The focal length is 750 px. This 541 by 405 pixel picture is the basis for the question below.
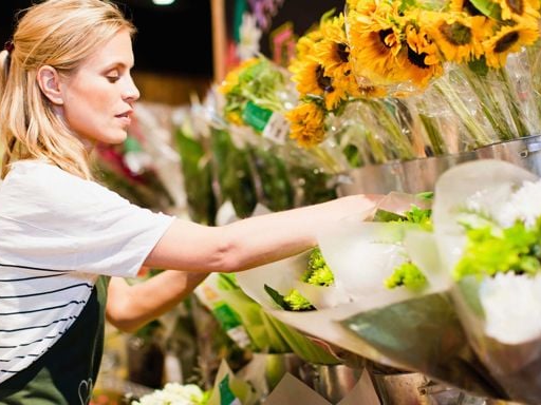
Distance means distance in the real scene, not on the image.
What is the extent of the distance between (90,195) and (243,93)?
673 millimetres

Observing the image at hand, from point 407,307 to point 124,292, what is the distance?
89 cm

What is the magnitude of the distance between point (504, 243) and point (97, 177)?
36.7 inches

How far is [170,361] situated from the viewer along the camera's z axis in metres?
2.23

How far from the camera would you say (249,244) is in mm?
1119

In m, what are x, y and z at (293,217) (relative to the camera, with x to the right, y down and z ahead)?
(0.03, 0.02, 1.13)

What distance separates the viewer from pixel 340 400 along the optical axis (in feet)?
3.96

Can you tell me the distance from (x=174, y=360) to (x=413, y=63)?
4.78ft

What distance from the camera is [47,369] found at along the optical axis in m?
1.20

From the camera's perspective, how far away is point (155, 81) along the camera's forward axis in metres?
7.87

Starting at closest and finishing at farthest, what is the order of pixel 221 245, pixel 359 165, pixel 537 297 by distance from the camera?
pixel 537 297
pixel 221 245
pixel 359 165

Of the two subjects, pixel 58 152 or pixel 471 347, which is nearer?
pixel 471 347

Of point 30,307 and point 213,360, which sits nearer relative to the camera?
point 30,307

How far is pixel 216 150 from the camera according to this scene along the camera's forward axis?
2077 millimetres

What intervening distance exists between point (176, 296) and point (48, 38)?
1.81ft

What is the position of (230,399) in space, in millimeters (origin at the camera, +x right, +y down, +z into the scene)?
(-71, 354, 1349)

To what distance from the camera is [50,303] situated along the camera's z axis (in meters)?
1.19

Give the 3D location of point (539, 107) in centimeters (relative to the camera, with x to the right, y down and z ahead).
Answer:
(38, -14, 109)

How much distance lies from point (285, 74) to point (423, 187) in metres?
0.58

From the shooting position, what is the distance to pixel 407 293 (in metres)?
0.82

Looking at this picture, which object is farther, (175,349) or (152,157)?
(152,157)

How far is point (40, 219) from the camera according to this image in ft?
3.74

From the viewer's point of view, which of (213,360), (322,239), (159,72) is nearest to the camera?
(322,239)
